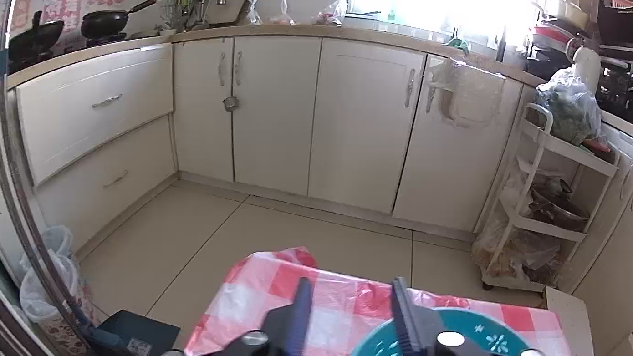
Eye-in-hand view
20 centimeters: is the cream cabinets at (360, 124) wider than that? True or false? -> True.
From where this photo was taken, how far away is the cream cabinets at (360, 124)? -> 99.7 centimeters.
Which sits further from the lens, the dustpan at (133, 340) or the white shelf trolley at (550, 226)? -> The white shelf trolley.
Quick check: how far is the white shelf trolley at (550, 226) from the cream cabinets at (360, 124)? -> 76.7 centimeters.
